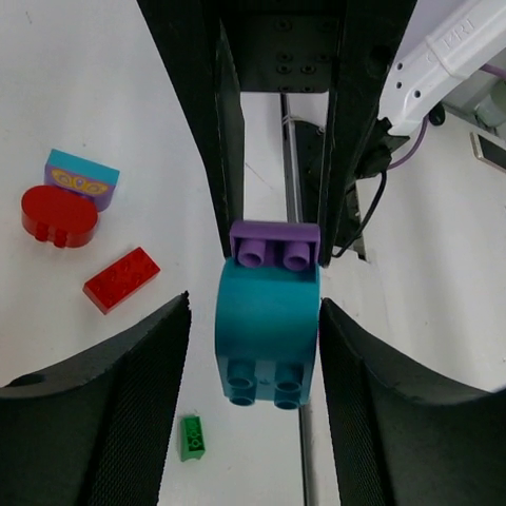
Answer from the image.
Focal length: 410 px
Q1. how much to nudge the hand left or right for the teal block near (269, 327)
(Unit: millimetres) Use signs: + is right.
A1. +6

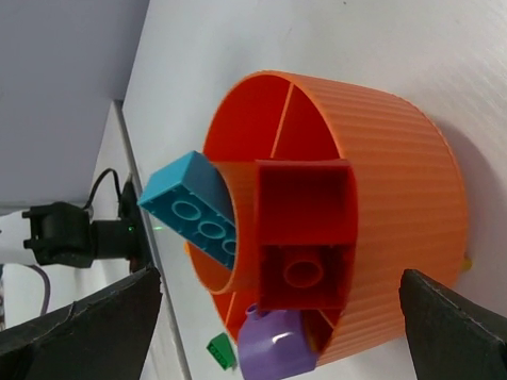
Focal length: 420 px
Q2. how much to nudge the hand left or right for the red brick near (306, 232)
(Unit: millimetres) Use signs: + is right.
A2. +9

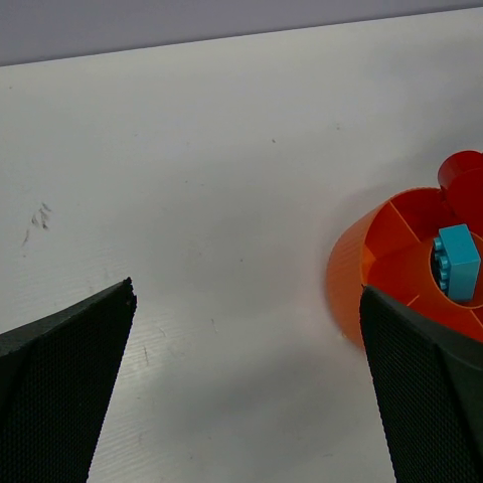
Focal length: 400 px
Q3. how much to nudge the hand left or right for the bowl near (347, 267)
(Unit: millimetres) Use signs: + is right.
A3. +78

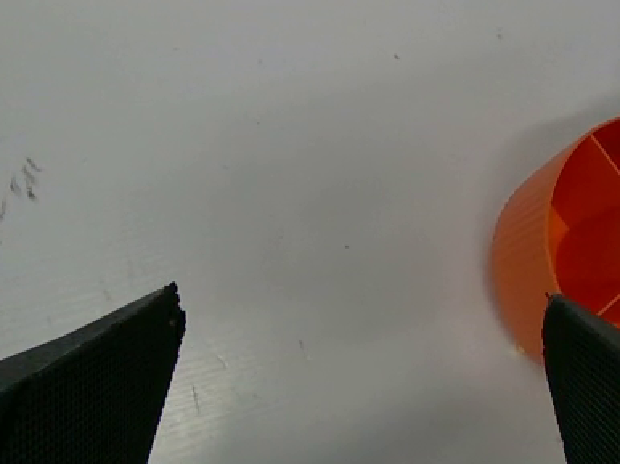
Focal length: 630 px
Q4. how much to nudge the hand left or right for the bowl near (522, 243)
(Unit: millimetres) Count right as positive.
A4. +77

